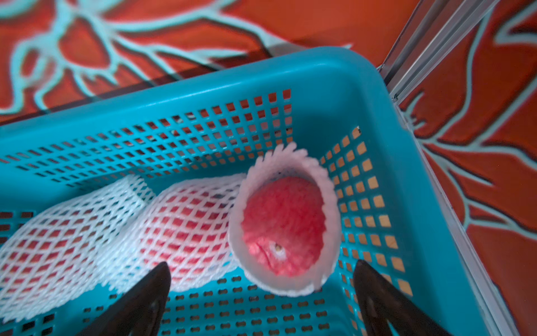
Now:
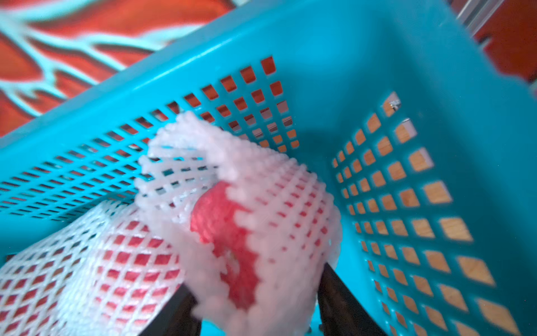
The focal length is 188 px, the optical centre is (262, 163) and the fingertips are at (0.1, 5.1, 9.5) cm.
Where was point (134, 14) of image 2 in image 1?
[191, 37]
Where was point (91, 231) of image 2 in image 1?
[116, 198]
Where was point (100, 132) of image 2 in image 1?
[156, 118]
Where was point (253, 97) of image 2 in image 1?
[271, 111]
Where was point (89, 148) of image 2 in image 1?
[139, 128]
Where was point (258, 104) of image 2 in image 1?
[272, 116]
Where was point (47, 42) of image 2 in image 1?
[124, 45]
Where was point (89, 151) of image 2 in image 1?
[138, 131]
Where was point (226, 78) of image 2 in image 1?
[258, 97]
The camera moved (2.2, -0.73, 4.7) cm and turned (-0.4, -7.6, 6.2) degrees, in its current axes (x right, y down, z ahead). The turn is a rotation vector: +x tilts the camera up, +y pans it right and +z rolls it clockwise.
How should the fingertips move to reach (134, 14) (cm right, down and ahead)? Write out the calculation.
In image 1: (191, 37)
Lens distortion: small
Corrected for the turn = (191, 37) rotated by (0.4, 7.6, -6.2) degrees = (205, 47)
Shift in x = 205 − 134 = 71 px
Pixels from centre = 205 − 262 = -57 px
Depth = (focal length × move right − pixels from centre × move ahead) / shift = (188 × 2.2 − (-57) × 4.7) / 71 = (413.6 − (-267.9)) / 71 = 681.5 / 71 = 9.6 cm
Right of the camera ≈ -6.6 cm
Down from the camera ≈ -7.1 cm
Offset = (right, down, depth) − fingertips = (-6.6, -7.1, 9.6) − (0.1, 5.1, 9.5) = (-6.7, -12.2, 0.1) cm
Between the fingers? no
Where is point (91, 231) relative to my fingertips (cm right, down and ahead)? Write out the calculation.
In image 1: (116, 198)
Lens distortion: small
Corrected for the turn = (116, 198) rotated by (0.4, 7.6, -6.2) degrees = (157, 207)
Shift in x = 157 − 91 = 66 px
Pixels from centre = 157 − 262 = -105 px
Depth = (focal length × move right − pixels from centre × move ahead) / shift = (188 × 2.2 − (-105) × 4.7) / 66 = (413.6 − (-493.5)) / 66 = 907.1 / 66 = 13.7 cm
Right of the camera ≈ -12.5 cm
Down from the camera ≈ 4.6 cm
Offset = (right, down, depth) − fingertips = (-12.5, 4.6, 13.7) − (0.1, 5.1, 9.5) = (-12.6, -0.5, 4.2) cm
Between the fingers? no
